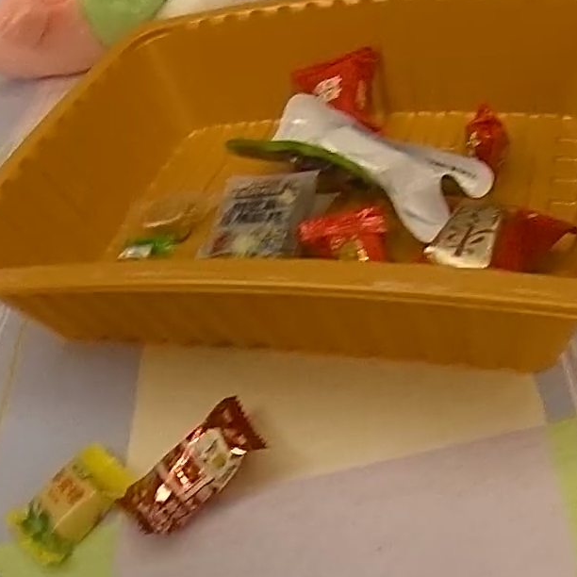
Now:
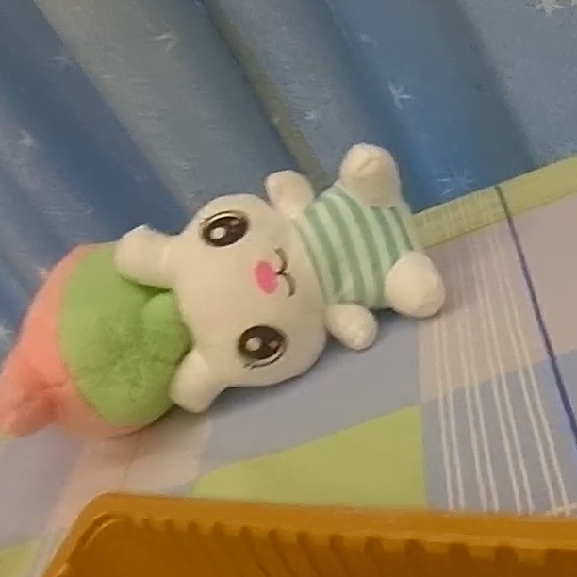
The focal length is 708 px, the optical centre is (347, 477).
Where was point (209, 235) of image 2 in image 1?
out of view
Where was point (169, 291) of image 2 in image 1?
out of view
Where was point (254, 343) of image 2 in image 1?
out of view
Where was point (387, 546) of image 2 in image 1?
out of view
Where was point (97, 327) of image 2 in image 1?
out of view
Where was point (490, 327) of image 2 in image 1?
out of view
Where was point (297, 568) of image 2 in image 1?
[350, 29]
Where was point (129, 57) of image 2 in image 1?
out of view
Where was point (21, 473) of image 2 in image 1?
out of view
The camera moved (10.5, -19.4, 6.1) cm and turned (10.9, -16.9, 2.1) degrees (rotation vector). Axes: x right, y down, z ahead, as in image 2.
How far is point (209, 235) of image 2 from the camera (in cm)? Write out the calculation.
Match in image 1: out of view, so can't triangulate
Estimated depth ≈ 40.1 cm
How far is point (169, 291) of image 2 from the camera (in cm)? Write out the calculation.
Match in image 1: out of view, so can't triangulate
Estimated depth ≈ 44.4 cm
